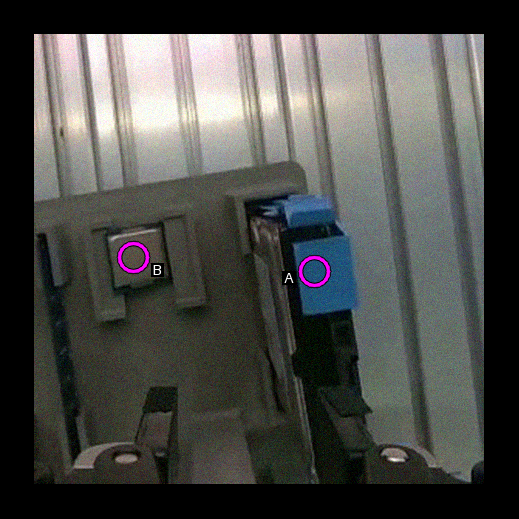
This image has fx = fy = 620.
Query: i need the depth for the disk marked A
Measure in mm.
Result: ~217 mm
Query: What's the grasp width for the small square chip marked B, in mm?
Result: ~33 mm
